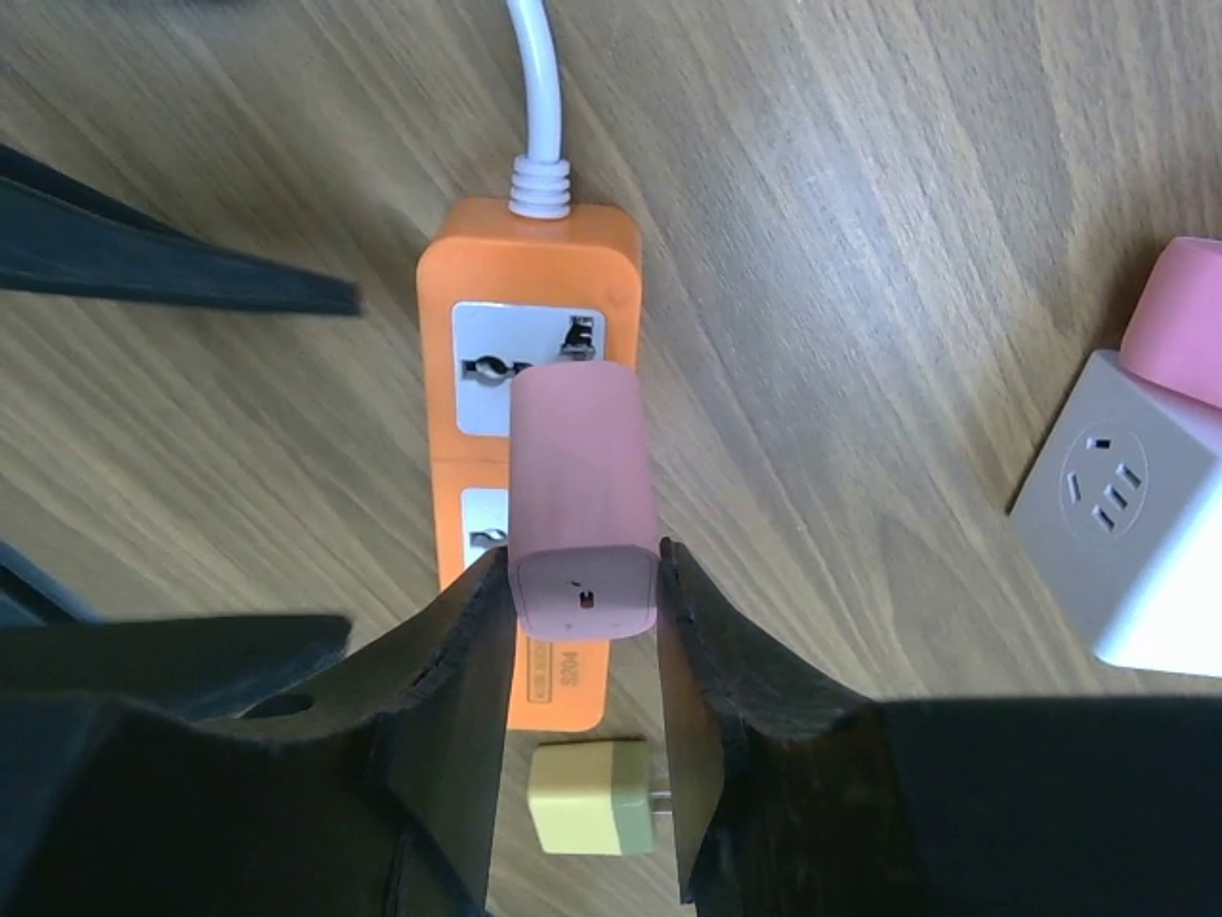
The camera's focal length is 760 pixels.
Question: Need the pink plug at (583, 497)'s length. I need it in centimetres.
Answer: 5.6 centimetres, roughly.

Question: Is the breadth of the pink plug at (583, 497) smaller than 1 centimetre? Yes or no?
Answer: No.

Question: How far is the white cube socket at (1127, 497) located from the pink plug at (583, 497) (centimetres)?
Answer: I'd say 13.4 centimetres.

Question: How far into the scene is the white cube socket at (1127, 497), counting from the camera (centimetres)?
Answer: It's roughly 17.7 centimetres from the lens.

